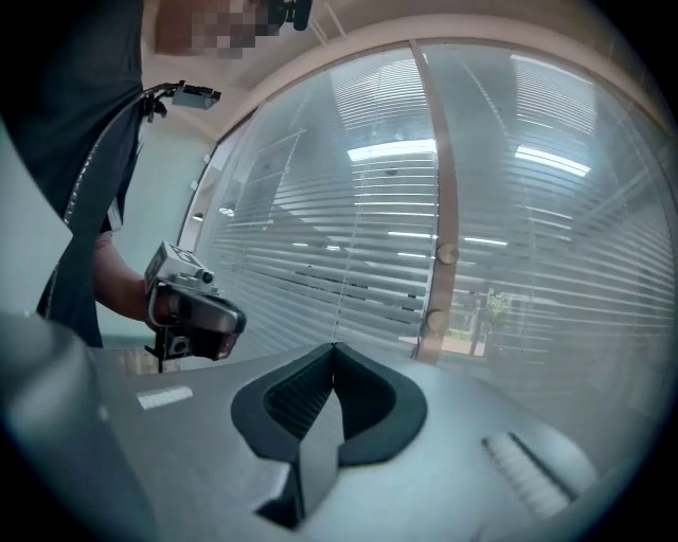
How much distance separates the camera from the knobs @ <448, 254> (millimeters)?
223 mm
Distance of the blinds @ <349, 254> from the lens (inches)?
13.0 in
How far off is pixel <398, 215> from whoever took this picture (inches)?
11.4 in
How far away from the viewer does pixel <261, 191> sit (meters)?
0.538 m
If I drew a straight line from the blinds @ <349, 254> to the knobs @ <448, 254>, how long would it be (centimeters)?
18.6 cm
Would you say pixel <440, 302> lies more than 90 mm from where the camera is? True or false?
true
